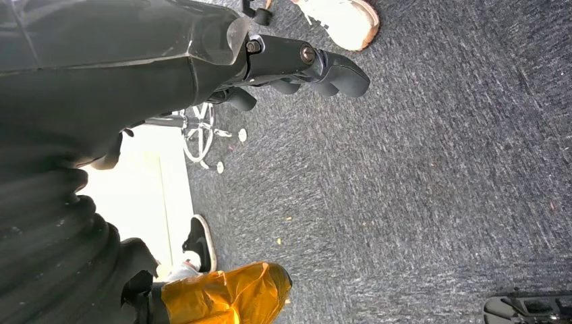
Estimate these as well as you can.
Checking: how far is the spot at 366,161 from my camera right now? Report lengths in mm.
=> approx. 652 millimeters
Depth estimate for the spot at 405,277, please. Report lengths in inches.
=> approx. 22.8 inches
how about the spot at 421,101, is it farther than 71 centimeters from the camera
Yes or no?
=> no
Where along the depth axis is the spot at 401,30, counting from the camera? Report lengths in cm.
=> approx. 59.8 centimeters
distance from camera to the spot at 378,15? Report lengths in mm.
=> approx. 637 millimeters
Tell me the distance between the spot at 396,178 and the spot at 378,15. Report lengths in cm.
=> approx. 35.8 centimeters
